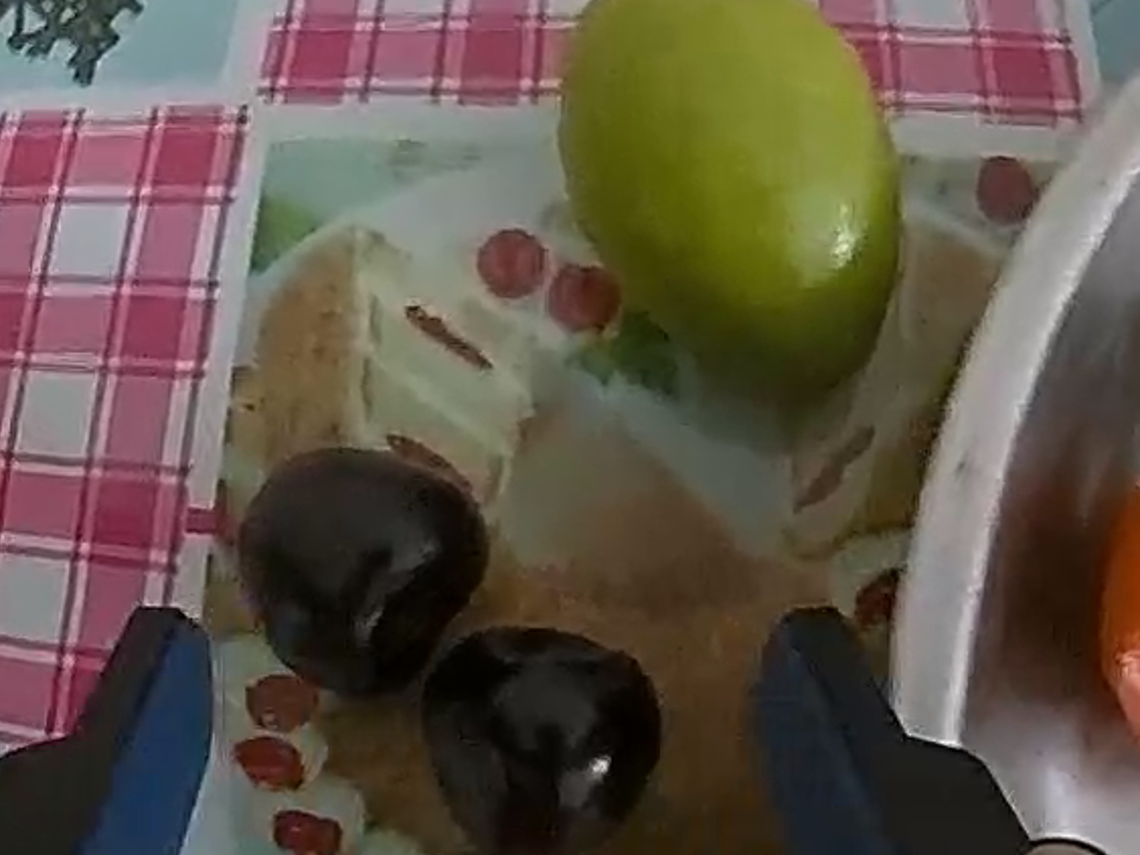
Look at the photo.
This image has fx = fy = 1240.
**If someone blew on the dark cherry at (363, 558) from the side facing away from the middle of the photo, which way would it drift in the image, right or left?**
right

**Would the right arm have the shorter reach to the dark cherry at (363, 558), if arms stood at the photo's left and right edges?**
no

